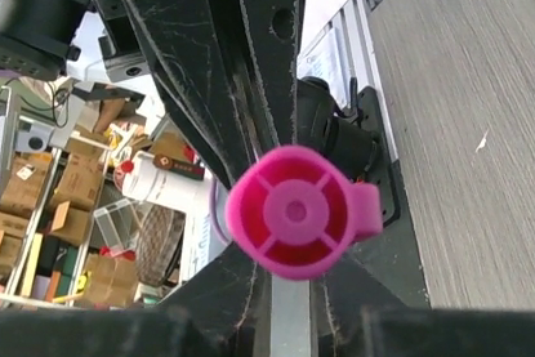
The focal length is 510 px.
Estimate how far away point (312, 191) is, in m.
0.074
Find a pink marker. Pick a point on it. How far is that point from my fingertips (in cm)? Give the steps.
Where the fingertips would meet: pixel (292, 219), depth ≈ 14.9 cm
Pink marker: pixel (295, 213), depth ≈ 7.4 cm
Ahead = object depth - fingertip depth = 7.4 - 14.9 = -7.5 cm
Right of the fingertips ≈ 0.2 cm
Down from the fingertips ≈ -1.0 cm
Straight-line distance = √(ahead² + right² + down²) = √((-7.5)² + 0.2² + (-1.0)²) = 7.6 cm
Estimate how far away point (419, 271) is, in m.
0.473
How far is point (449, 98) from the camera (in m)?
0.521
